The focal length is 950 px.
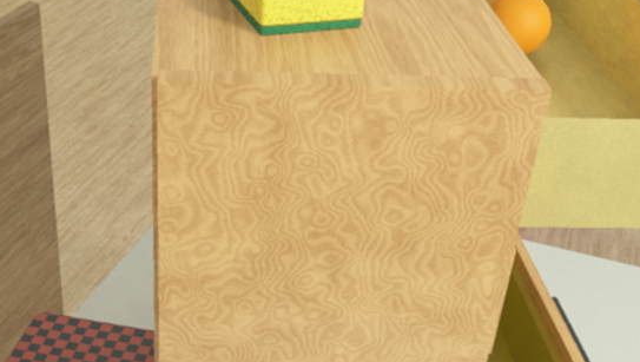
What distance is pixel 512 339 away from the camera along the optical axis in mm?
1057

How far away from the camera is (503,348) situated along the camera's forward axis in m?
1.067

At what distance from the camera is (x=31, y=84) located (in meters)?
1.611

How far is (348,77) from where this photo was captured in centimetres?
56.4

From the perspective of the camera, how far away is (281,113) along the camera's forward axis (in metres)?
0.560

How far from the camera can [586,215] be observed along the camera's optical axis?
65.4cm

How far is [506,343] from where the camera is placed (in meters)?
1.074

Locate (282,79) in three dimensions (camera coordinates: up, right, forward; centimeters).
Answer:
(5.9, -2.2, 55.4)

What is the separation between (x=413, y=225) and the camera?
612mm

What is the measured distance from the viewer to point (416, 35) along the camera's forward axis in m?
0.630
